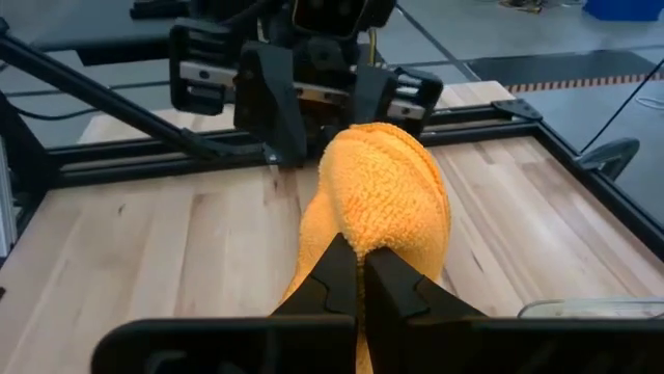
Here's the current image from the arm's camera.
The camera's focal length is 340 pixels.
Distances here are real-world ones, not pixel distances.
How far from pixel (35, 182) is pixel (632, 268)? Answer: about 71.6cm
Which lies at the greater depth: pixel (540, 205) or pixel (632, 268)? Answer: pixel (540, 205)
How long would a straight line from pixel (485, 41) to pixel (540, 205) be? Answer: about 307.3cm
